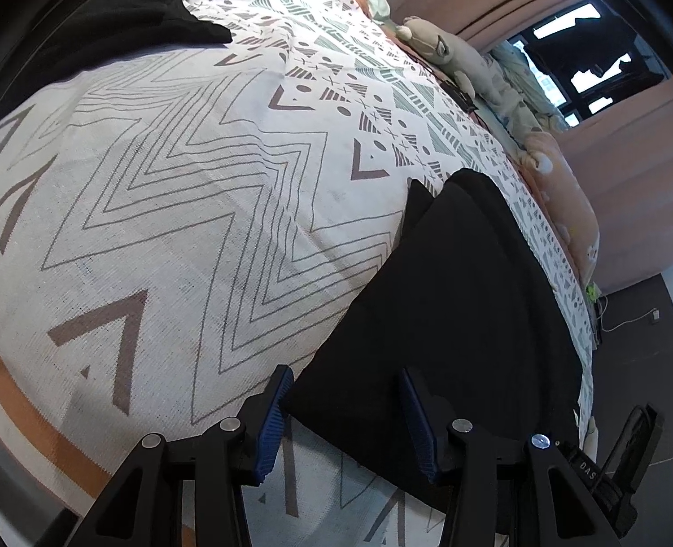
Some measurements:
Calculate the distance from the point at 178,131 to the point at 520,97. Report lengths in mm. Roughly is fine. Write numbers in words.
one thousand seven hundred forty-eight millimetres
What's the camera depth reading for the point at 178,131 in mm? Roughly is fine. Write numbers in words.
one hundred thirteen millimetres
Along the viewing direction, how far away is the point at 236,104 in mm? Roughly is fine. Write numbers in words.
one hundred forty-four millimetres
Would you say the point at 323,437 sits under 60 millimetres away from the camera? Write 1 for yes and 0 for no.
0
